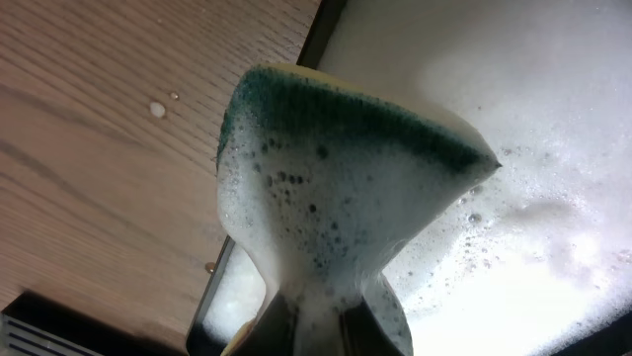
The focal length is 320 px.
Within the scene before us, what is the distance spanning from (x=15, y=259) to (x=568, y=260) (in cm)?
37.5

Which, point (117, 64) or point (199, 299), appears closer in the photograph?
point (117, 64)

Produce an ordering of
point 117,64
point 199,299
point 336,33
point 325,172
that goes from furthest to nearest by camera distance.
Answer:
point 199,299, point 117,64, point 336,33, point 325,172

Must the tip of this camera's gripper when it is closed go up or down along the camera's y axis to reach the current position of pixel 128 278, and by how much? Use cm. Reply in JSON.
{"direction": "down", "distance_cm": 4.2}

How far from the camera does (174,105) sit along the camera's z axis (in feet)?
0.542

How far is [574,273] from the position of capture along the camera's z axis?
0.154 metres

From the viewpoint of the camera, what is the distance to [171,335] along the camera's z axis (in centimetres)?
27.2

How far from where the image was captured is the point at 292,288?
85mm

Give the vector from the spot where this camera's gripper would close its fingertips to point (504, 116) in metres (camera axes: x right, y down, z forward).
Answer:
(0.077, -0.059, 0.035)

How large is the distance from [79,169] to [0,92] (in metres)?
0.055

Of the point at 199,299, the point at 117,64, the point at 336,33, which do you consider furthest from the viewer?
the point at 199,299

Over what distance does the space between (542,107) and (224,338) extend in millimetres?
239

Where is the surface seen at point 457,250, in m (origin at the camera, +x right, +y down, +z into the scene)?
(0.073, 0.038, 0.167)

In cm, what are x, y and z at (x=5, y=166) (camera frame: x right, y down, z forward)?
(-20.1, -0.8, 20.4)

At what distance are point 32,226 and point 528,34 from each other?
31.9 centimetres

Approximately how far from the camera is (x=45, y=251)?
0.793 ft

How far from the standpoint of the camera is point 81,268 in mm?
245

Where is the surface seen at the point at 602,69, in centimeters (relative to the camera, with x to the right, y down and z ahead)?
(10.6, -4.0, 11.8)

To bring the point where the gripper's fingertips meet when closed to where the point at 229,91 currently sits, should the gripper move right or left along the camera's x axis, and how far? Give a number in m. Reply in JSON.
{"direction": "left", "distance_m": 0.042}

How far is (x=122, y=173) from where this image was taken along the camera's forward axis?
0.632 ft

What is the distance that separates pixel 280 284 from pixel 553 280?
0.148 metres

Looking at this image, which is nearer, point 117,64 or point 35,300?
point 117,64

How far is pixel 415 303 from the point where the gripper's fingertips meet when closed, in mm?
117

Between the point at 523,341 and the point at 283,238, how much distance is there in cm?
17.4

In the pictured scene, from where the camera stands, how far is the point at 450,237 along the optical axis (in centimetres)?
16.4

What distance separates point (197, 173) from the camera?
18.4 centimetres

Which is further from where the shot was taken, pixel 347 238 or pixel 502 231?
pixel 502 231
